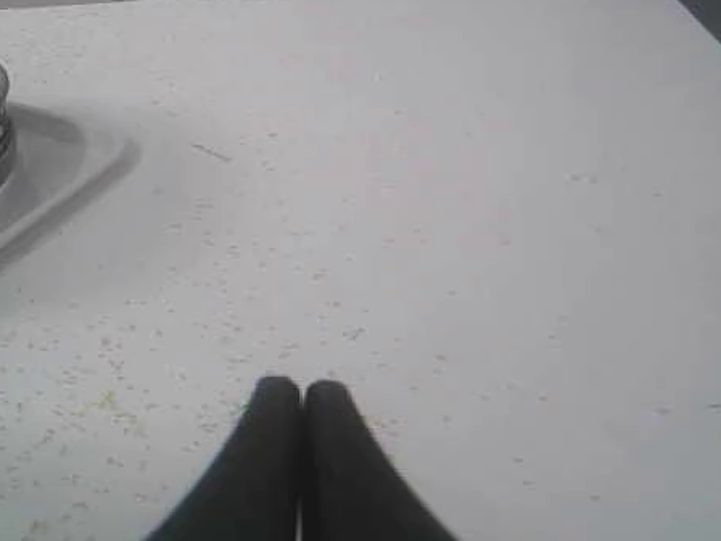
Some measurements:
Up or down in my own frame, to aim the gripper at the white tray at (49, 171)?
down
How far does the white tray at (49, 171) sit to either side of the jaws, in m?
0.151 meters to the left
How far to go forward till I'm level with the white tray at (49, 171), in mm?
371 millimeters
